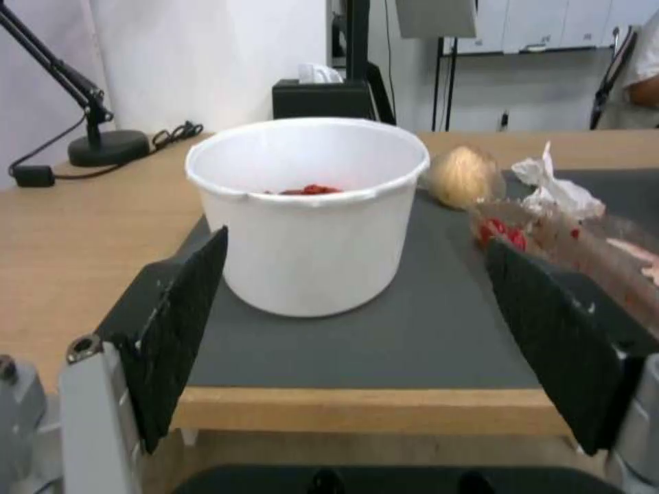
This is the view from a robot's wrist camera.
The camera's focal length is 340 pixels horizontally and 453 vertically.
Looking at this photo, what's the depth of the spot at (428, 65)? Around 2802 millimeters
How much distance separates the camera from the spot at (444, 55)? Around 2505 millimeters
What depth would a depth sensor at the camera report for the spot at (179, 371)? Around 94 millimeters
